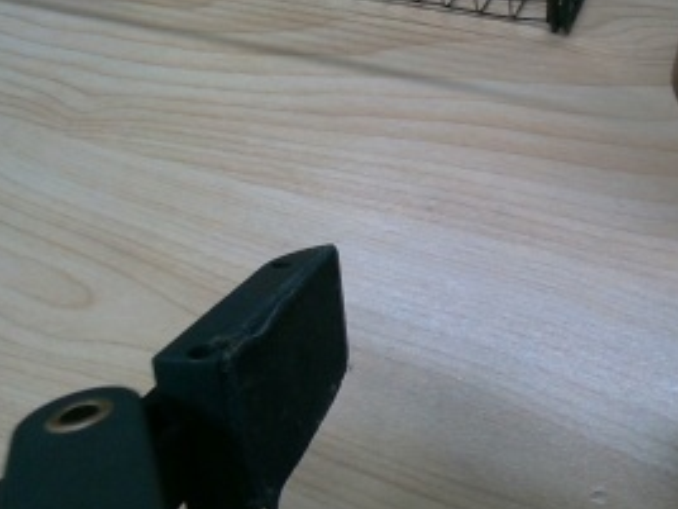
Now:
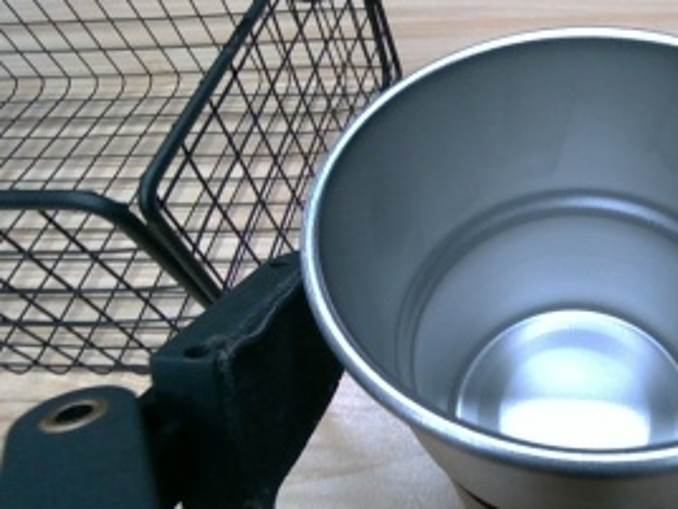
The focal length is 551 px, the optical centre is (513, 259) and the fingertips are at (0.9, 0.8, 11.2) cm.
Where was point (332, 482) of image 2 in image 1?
[584, 88]
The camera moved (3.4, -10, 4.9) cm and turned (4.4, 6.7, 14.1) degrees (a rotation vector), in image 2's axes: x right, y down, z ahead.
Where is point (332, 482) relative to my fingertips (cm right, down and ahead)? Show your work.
Match in image 1: (584, 88)
Lens distortion: small
Without the rotation = (584, 88) rotated by (-4.4, -6.7, -14.1) degrees = (481, 130)
Disparity in y = 130 - 482 = -352 px
Pixels from centre = 130 - 259 = -129 px
Depth = (focal length * move down - pixels from centre * move ahead) / disparity = (551 * (-10) - (-129) * 4.9) / (-352) = (-5510 - (-632.1)) / (-352) = -4877.9 / (-352) = 13.9 cm
Right of the camera = (x - centre x) * depth / focal length = (332 - 513) * 13.9 / 551 = -4.6 cm
Down from the camera = (y - centre y) * depth / focal length = (482 - 259) * 13.9 / 551 = 5.6 cm
From the fingertips = (right, down, depth) - fingertips = (-4.6, 5.6, 13.9) - (0.9, 0.8, 11.2) = (-5.5, 4.8, 2.7) cm
Would the fingertips close on that exact spot? no
